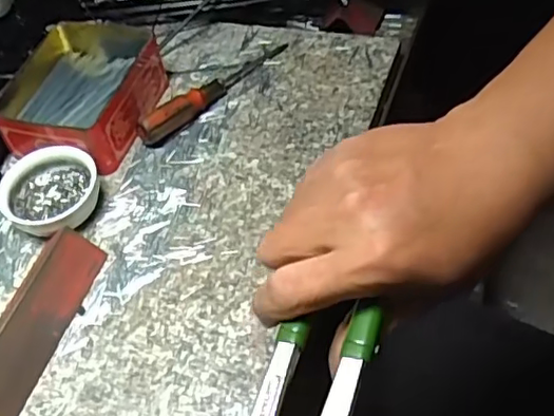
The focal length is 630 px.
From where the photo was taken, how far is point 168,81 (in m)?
0.541

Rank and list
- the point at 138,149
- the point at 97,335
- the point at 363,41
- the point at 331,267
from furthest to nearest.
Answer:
the point at 363,41, the point at 138,149, the point at 97,335, the point at 331,267

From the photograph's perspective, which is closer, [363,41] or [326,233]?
[326,233]

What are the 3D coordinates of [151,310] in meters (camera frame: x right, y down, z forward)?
(-0.082, 0.066, 0.396)

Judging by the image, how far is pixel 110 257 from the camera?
426 mm

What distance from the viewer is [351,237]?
24.8cm

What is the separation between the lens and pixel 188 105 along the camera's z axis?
498 mm

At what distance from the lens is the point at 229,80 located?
535 mm

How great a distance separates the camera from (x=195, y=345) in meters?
0.376

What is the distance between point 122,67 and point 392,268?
37.9 centimetres

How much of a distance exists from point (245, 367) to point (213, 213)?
0.124 m

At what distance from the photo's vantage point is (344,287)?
247 millimetres

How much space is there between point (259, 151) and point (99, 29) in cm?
18.3

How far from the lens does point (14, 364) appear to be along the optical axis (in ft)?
1.189

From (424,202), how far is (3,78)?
0.406m

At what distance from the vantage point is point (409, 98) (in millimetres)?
715

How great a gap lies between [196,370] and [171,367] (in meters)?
0.016

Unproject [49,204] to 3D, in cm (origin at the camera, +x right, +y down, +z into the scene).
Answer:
(-17.0, -0.3, 45.4)

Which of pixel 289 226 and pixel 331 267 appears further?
pixel 289 226

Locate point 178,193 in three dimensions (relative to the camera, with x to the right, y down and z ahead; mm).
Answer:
(-73, -10, 457)

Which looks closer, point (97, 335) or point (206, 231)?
point (97, 335)

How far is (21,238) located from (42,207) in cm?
2.7

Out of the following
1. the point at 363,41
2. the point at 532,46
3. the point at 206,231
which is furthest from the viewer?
the point at 363,41
